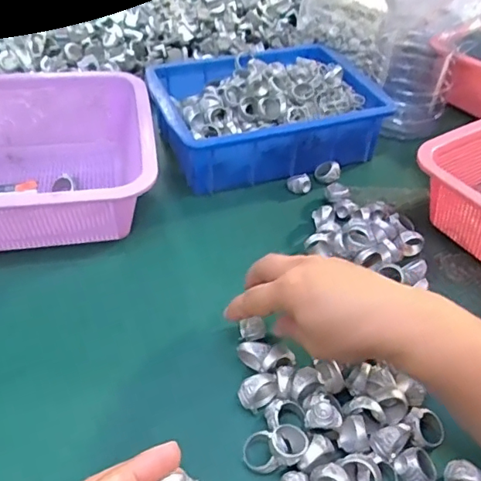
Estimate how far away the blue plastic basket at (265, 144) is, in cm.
59.3
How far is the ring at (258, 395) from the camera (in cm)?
35.8
